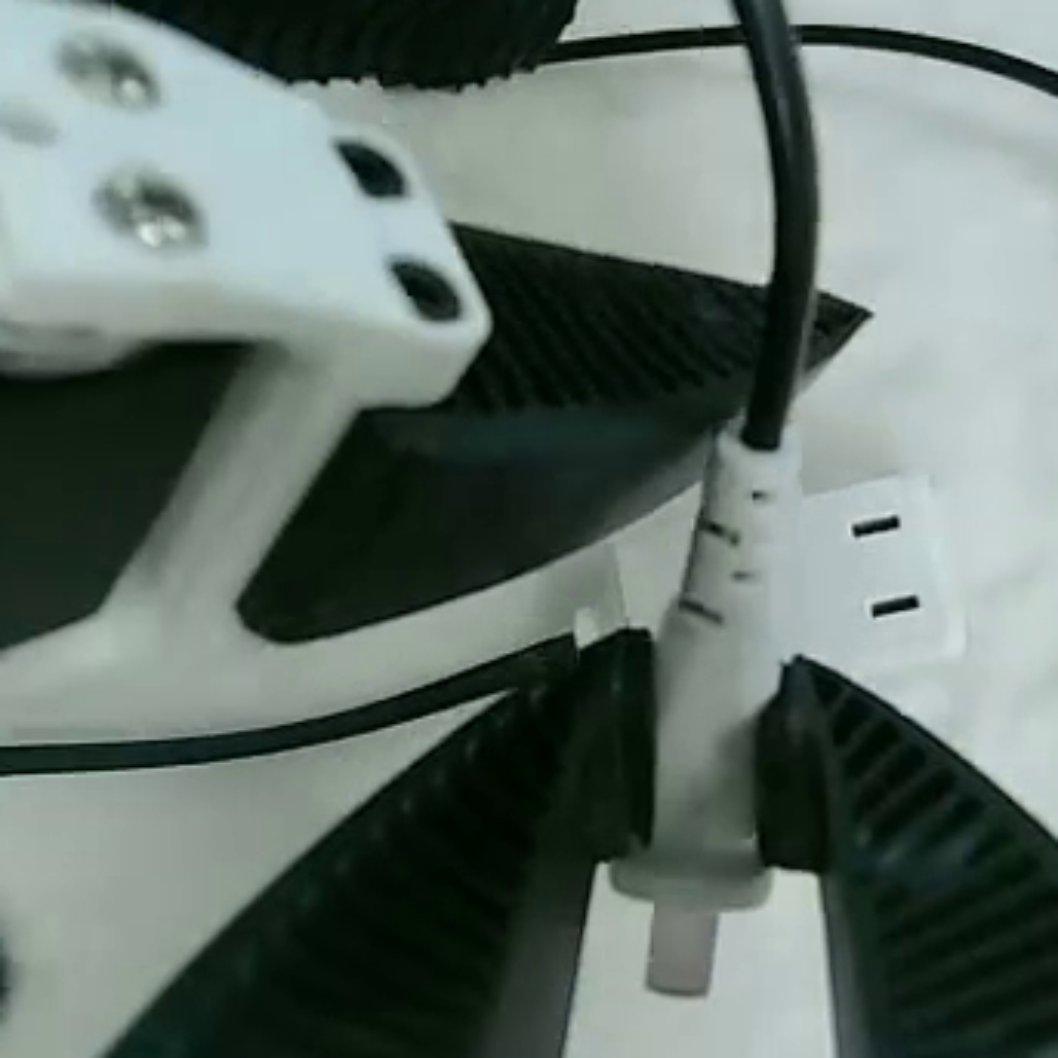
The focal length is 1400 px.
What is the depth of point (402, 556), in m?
0.106
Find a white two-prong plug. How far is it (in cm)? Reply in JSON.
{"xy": [686, 859], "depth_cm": 13.1}
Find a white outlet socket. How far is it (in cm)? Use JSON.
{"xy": [865, 566], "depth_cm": 22.0}
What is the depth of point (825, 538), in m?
0.221
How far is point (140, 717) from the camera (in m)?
0.224
